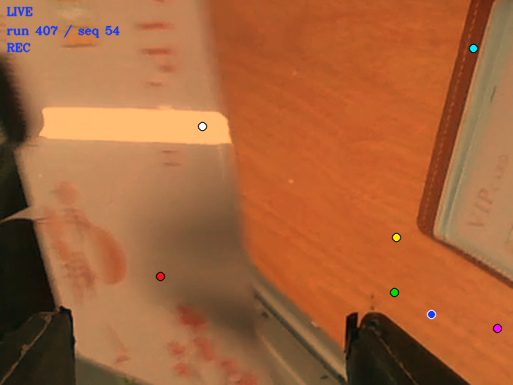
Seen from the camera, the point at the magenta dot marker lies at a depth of 235 mm.
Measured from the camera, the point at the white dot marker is 89 mm away.
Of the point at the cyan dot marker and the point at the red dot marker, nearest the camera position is the point at the red dot marker.
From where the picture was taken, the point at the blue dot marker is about 261 mm away.
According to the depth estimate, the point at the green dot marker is 278 mm from the camera.
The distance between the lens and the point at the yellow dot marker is 274 mm.
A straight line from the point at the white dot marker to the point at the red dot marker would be 34 mm long.
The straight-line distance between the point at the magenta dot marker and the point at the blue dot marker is 31 mm.
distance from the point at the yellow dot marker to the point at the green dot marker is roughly 25 mm
